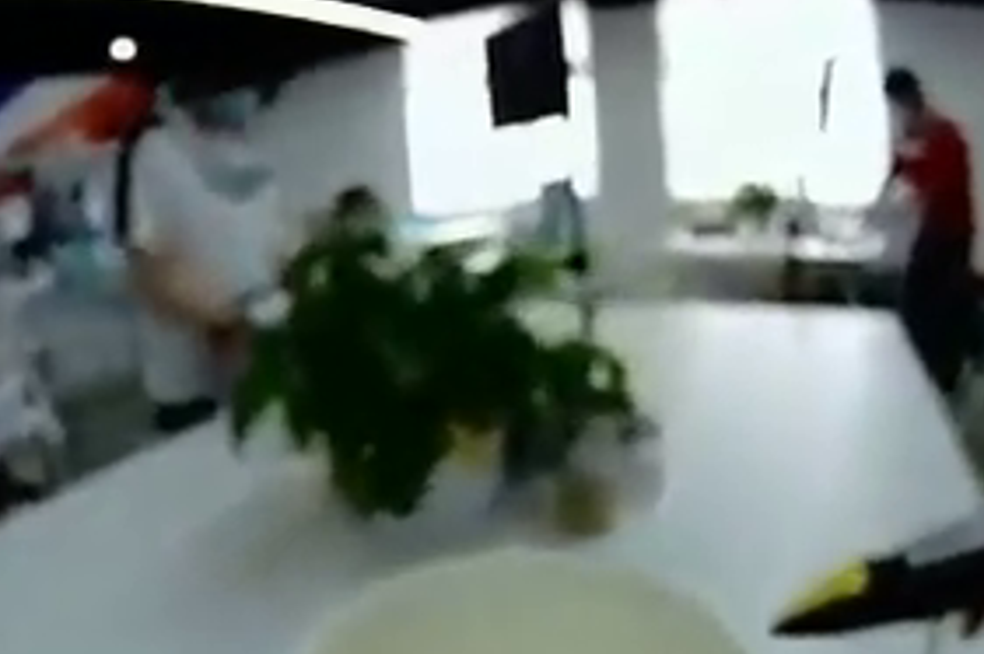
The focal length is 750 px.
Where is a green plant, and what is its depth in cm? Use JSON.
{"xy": [400, 354], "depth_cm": 62.1}
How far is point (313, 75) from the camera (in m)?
5.777
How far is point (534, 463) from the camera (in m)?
0.787
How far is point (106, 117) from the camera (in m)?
4.673
